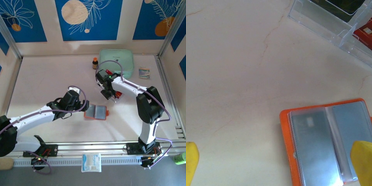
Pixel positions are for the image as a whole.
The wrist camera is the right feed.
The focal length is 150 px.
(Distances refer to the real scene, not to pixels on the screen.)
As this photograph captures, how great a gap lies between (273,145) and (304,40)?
6.52 inches

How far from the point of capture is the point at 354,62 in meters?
0.256

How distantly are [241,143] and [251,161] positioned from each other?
0.080 feet

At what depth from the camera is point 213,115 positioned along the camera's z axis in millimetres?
180

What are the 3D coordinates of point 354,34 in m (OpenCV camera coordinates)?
(0.126, -0.098, 0.260)

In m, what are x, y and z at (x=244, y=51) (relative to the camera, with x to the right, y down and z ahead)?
(-0.049, -0.058, 0.213)

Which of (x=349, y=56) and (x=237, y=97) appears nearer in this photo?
(x=237, y=97)

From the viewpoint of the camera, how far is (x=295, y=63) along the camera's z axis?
0.228 m

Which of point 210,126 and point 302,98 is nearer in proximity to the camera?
point 210,126

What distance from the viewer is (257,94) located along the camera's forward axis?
0.201m

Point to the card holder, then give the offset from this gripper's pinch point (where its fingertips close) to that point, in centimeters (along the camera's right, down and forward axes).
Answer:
[326, 143], offset (5.9, 2.6, 9.2)

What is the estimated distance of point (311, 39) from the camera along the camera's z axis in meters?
0.248

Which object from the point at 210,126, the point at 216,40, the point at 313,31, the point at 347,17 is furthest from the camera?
the point at 313,31

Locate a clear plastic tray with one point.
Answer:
[329,29]

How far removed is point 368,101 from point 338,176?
4.98 inches

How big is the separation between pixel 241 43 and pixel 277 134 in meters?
0.136

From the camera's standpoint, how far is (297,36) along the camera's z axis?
24.3 cm

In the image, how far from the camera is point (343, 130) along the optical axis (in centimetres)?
20.6

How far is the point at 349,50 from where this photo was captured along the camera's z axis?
261 mm
